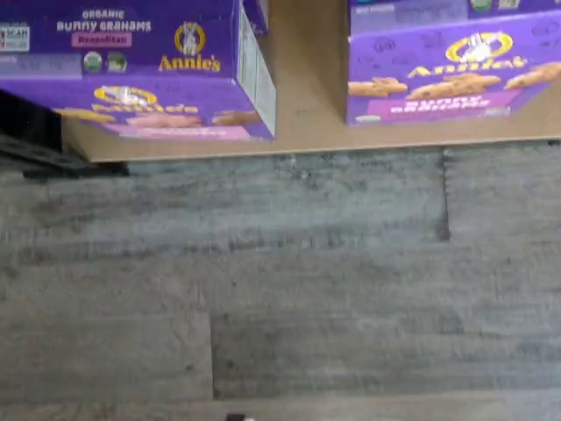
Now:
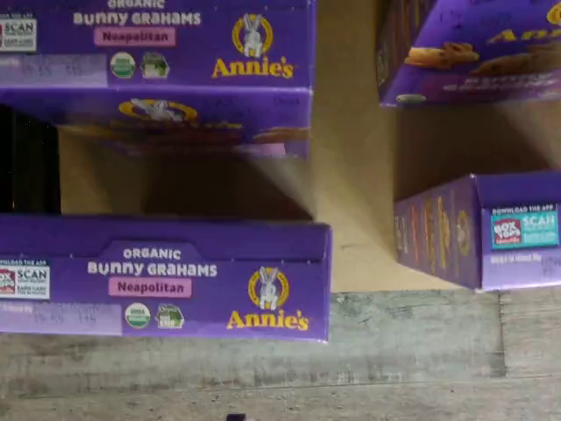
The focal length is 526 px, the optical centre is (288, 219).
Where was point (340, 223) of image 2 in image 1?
[295, 92]
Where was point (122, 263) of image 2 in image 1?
[80, 24]
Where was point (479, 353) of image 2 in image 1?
[425, 221]
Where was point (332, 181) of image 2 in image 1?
[289, 55]
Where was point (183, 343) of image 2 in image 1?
[168, 216]
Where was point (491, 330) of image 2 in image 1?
[436, 200]
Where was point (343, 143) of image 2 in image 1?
[298, 22]
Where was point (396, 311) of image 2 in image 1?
[353, 185]
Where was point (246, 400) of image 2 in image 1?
[222, 264]
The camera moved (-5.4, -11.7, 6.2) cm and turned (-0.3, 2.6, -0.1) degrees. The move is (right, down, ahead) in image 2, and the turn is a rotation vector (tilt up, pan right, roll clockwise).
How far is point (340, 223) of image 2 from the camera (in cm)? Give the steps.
Match in image 1: (295, 92)
Lens distortion: small
Without the rotation = (295, 92) rotated by (0.3, -2.6, 0.1) degrees = (271, 89)
Disparity in y = 89 − 223 = -134 px
Pixels from centre = 89 − 219 = -130 px
Depth = (focal length × move down − pixels from centre × move ahead) / disparity = (526 × (-11.7) − (-130) × 6.2) / (-134) = (-6154.2 − (-806)) / (-134) = -5348.2 / (-134) = 39.9 cm
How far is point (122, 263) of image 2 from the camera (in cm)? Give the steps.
Match in image 1: (80, 24)
Lens distortion: small
Without the rotation = (80, 24) rotated by (0.3, -2.6, 0.1) degrees = (52, 17)
Disparity in y = 17 − 263 = -246 px
Pixels from centre = 17 − 219 = -202 px
Depth = (focal length × move down − pixels from centre × move ahead) / disparity = (526 × (-11.7) − (-202) × 6.2) / (-246) = (-6154.2 − (-1252.4)) / (-246) = -4901.8 / (-246) = 19.9 cm
